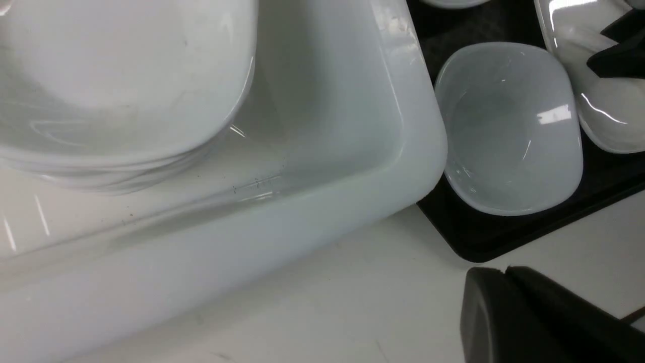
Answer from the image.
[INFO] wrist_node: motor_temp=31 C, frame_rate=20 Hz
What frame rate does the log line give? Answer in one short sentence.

The frame rate is 20 Hz.

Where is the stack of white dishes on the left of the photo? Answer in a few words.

In the white bin

Does the point at column 300, row 149 sit beyond the 20 centimetres mark from the camera?

yes

What is the depth value of the white bin at column 322, row 206? (in centimeters) Round it. Spell it out.

eighteen centimetres

Which one's nearer, the point at column 151, row 120 or the point at column 140, row 311?

the point at column 140, row 311

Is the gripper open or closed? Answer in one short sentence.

The gripper is open.

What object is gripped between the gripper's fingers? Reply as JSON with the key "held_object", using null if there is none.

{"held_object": null}

